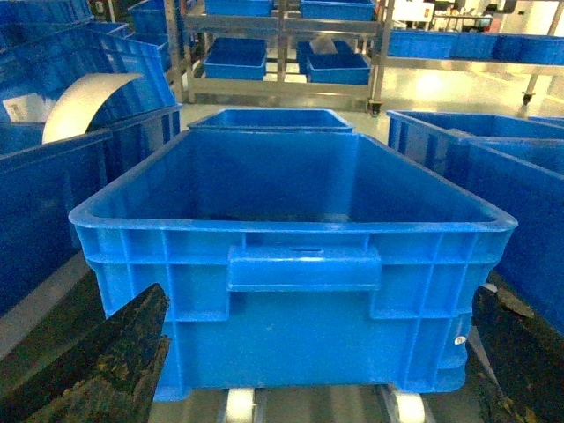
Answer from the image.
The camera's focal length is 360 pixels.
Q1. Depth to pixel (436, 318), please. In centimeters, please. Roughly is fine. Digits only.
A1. 28

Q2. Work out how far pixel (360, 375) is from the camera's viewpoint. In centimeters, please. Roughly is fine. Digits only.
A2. 31

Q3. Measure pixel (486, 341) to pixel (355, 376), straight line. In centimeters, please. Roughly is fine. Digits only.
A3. 23

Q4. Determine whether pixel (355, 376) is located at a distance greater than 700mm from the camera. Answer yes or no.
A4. no

